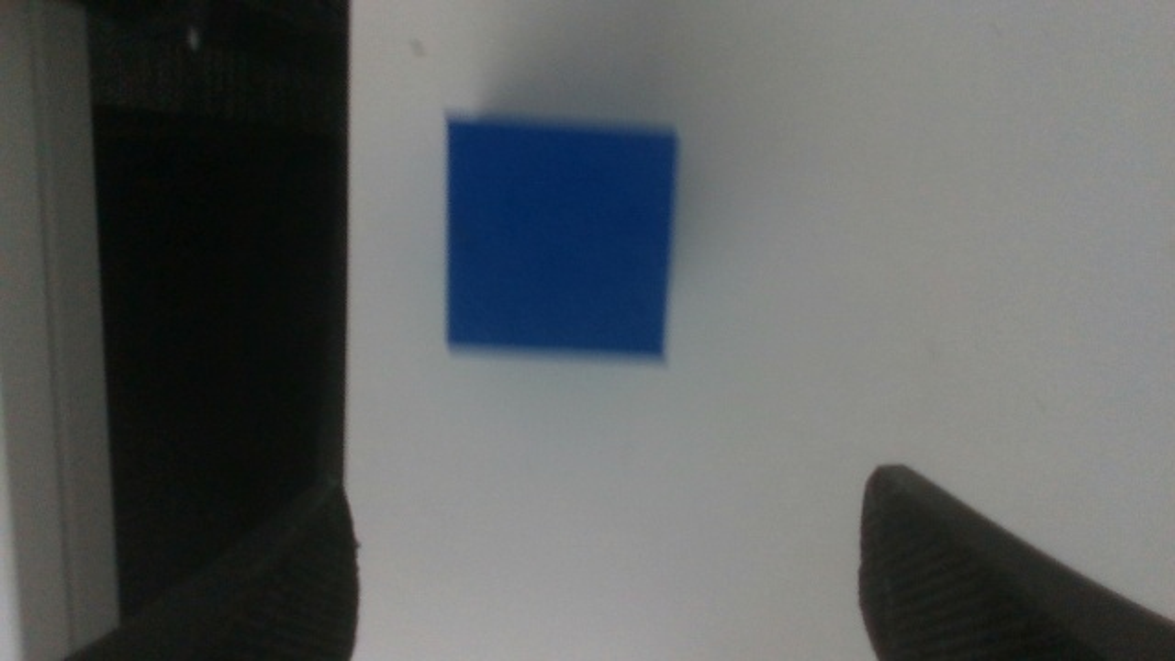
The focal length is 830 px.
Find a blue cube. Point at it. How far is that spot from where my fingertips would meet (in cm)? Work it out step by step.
Where the fingertips would meet: at (622, 534), depth ≈ 11.9 cm
Blue cube: at (560, 190), depth ≈ 17.8 cm
Forward = object depth − fingertip depth = 17.8 − 11.9 = 5.9 cm
Right of the fingertips ≈ -1.1 cm
Down from the fingertips ≈ -6.0 cm
Straight-line distance = √(forward² + right² + down²) = √(5.9² + (-1.1)² + (-6.0)²) = 8.5 cm
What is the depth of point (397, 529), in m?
0.250
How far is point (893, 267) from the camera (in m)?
0.237
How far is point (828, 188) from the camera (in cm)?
23.3
